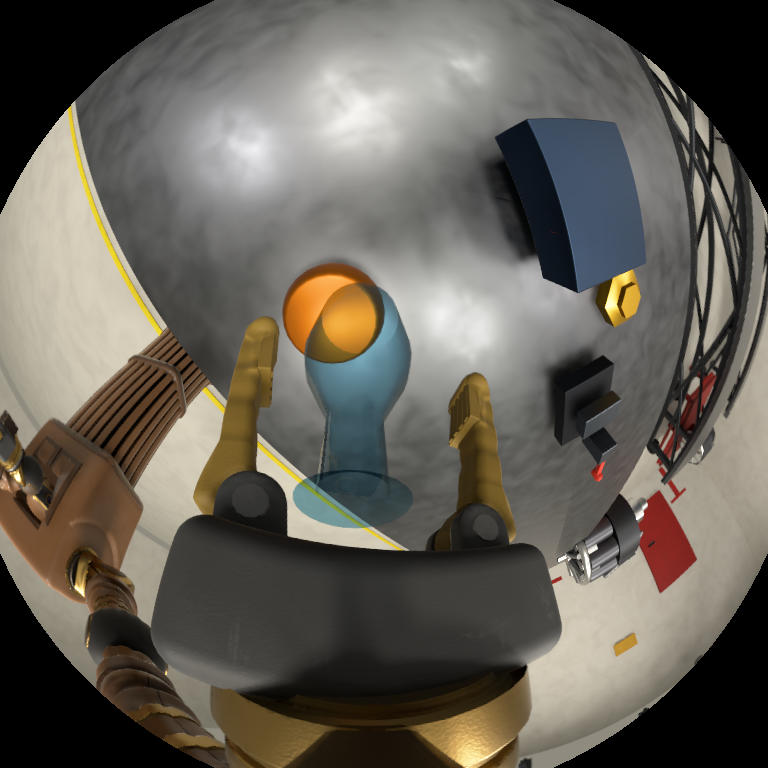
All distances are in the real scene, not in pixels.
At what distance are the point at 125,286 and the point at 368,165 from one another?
5.814 feet

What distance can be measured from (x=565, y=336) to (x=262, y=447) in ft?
6.025

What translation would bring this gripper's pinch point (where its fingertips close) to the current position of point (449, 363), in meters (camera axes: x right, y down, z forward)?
(0.090, -0.016, 0.177)

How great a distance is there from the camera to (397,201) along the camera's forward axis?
0.204 meters

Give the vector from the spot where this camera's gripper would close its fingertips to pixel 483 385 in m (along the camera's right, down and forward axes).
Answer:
(0.060, 0.011, -0.006)

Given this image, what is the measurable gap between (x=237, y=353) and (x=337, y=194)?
0.221 metres

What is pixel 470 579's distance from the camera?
0.038 m

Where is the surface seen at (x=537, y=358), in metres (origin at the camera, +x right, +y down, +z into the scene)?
(0.220, -0.037, 0.316)

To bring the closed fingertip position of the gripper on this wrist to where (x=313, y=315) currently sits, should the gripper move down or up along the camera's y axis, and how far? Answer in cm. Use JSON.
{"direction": "up", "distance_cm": 5.7}

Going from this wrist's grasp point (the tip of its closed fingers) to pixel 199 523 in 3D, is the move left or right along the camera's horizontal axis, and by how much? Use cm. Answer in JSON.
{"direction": "left", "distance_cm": 2.6}

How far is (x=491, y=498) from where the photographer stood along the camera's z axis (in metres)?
0.074

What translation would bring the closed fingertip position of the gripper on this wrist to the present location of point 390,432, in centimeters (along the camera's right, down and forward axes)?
(1.6, 8.2, 23.8)

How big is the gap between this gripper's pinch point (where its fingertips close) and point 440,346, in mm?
183

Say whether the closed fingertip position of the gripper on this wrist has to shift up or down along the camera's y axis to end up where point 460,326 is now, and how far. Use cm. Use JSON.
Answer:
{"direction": "up", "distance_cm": 5.8}

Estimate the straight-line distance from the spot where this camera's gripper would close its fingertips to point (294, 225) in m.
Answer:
0.187

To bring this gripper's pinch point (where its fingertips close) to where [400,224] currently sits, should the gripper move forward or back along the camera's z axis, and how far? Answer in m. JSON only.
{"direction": "forward", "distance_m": 0.082}

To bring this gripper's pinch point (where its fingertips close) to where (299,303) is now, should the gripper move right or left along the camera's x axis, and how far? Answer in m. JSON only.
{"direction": "left", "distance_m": 0.076}

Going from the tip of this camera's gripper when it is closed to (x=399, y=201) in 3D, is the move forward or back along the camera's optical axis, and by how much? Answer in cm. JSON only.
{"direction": "forward", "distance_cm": 6.9}

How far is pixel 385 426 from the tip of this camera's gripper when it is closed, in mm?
241

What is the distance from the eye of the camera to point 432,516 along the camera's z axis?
1.802 ft
